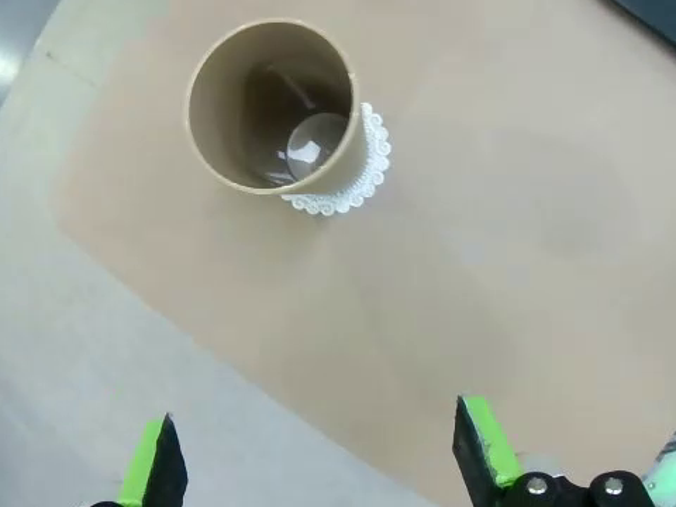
[request] How far is the point at column 27, row 234 from where the picture was taken? Measure in meters. A rough figure will do.
[reply] 1.3 metres
[request] Say which is nearer to the lens: the point at column 41, row 302 or the tan cup at column 272, row 107.
[reply] The tan cup at column 272, row 107
[request] Find the distance between the tan cup at column 272, row 107 and the point at column 93, row 382. Measure in meters. A rough figure will do.
[reply] 1.3 metres
[request] distance camera the point at column 92, row 402
Measure in meters. A rough figure will do.
[reply] 1.3 metres
[request] i need the depth for the point at column 11, row 387
Measure in meters. A rough figure will do.
[reply] 1.4 metres
[request] Is the distance from the camera to the point at column 344, row 316 smaller than the distance from the camera to the point at column 93, row 382?
[reply] Yep
